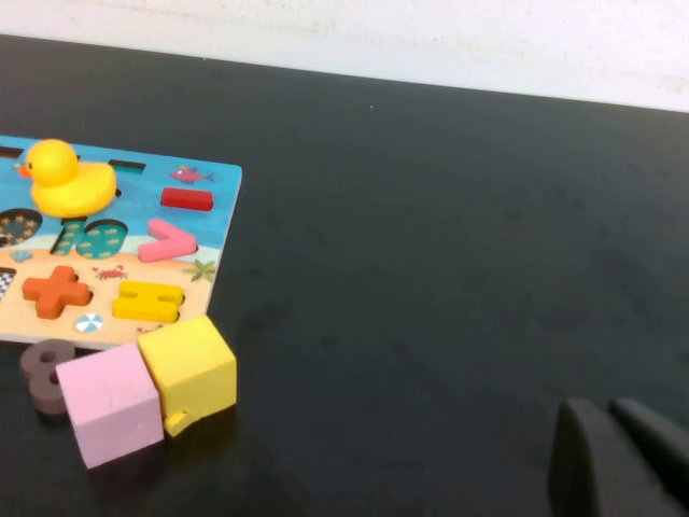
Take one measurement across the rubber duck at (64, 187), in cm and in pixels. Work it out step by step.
Actual span ≈ 3.7 cm
Opposite edges: (49, 216), (78, 161)
Span in pixels = √((78 - 49)² + (216 - 161)²) = 62 px
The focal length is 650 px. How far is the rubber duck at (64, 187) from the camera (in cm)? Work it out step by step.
Distance = focal length · actual span / span in pixels = 650 · 3.7 / 62 = 38.8 cm
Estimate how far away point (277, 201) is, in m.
0.443
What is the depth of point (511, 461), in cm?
32.3
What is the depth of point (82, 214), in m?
0.395
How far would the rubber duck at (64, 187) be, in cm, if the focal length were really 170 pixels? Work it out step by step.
Distance = focal length · actual span / span in pixels = 170 · 3.7 / 62 = 10.1 cm
